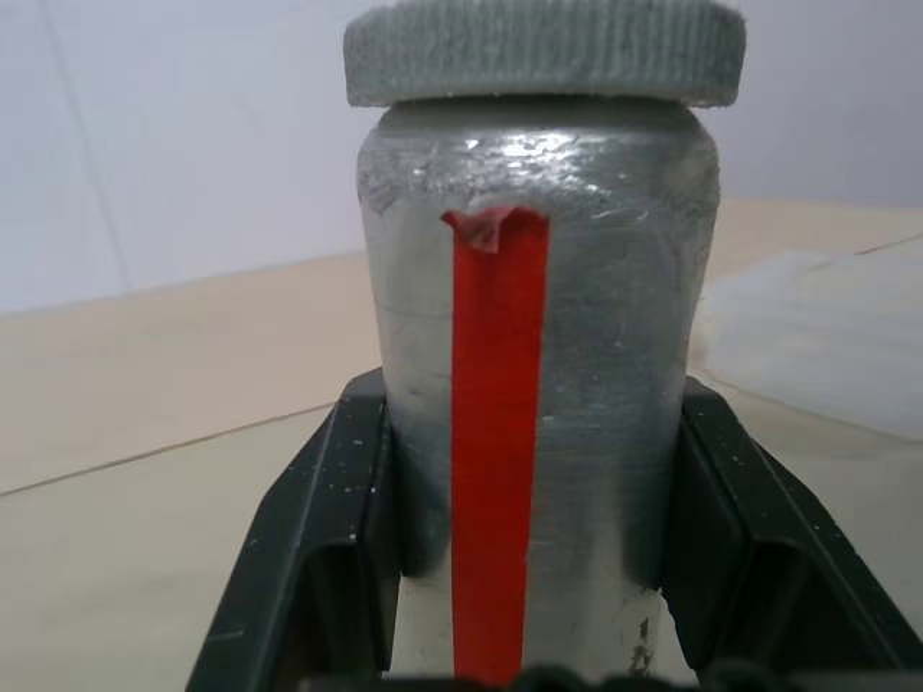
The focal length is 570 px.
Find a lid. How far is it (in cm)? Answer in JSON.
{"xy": [544, 52], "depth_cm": 5.3}
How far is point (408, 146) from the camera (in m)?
0.061
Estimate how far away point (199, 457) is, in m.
0.244
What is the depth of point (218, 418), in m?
0.278
